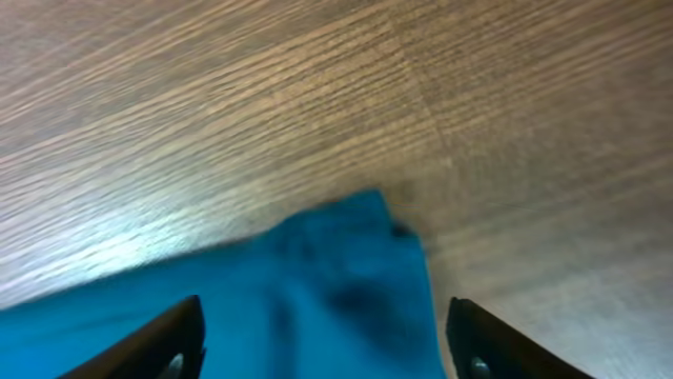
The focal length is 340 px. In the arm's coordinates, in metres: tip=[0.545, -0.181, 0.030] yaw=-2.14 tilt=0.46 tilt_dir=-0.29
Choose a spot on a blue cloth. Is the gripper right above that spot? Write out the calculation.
Blue cloth: pixel (313, 291)
Going straight down, the gripper lands at: (346, 280)
Gap right in the image ≈ -0.013 m
Gap up in the image ≈ -0.004 m
Image right, in the arm's axes = (cos(yaw), sin(yaw)) = (cos(-2.14), sin(-2.14)) = (-0.539, -0.842)
Image up, in the arm's axes = (-sin(yaw), cos(yaw)) = (0.842, -0.539)
Move = gap right · image right + gap up · image up = -0.013 · (-0.539, -0.842) + (-0.004) · (0.842, -0.539) = (0.004, 0.013) m
Target = tip + move = (0.545, -0.181) + (0.004, 0.013) = (0.549, -0.168) m
Distance to move = √(0.004² + 0.013²) = 0.014 m
Lined up (within 0.02 m)? 0.014 < 0.02, so yes
